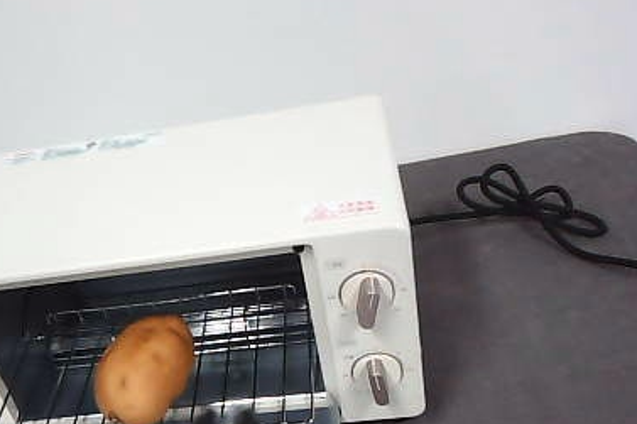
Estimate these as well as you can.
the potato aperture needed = 6.0 cm
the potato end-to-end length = 9.2 cm
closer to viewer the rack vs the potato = the potato
